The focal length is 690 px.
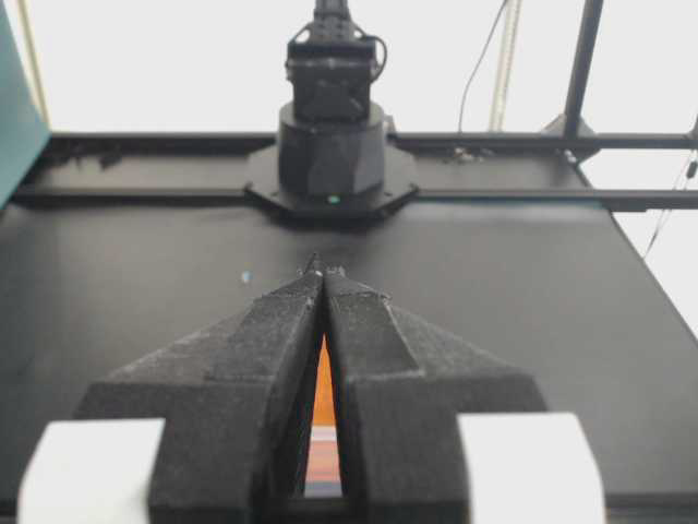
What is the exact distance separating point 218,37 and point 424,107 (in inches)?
16.11

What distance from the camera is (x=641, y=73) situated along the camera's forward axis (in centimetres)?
133.0

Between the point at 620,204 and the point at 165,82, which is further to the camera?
the point at 165,82

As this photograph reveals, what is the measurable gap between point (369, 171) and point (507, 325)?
0.810ft

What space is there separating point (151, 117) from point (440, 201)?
749 mm

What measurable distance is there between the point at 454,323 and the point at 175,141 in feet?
1.786

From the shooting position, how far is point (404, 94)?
131.9 cm

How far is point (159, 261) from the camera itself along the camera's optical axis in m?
0.713

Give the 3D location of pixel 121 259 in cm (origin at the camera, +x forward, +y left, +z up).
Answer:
(71.5, 22.1, -0.2)

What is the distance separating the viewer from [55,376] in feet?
1.830

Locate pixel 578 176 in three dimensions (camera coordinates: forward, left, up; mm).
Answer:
(911, -318, 107)

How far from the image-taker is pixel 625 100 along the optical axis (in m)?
1.365

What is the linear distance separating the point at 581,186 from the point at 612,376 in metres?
0.383

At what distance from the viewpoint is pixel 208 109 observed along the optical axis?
1362 mm

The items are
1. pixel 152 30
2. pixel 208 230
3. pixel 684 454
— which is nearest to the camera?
pixel 684 454

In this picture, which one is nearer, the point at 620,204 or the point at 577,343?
the point at 577,343

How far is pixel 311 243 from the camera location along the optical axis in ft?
2.453

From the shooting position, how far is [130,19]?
125.9cm

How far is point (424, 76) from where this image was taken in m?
1.299

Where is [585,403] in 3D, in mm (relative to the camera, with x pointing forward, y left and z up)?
(540, -194, -114)

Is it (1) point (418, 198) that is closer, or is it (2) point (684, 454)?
(2) point (684, 454)

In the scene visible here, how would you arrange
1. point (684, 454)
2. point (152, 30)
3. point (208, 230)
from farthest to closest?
point (152, 30)
point (208, 230)
point (684, 454)

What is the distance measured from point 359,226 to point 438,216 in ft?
0.320
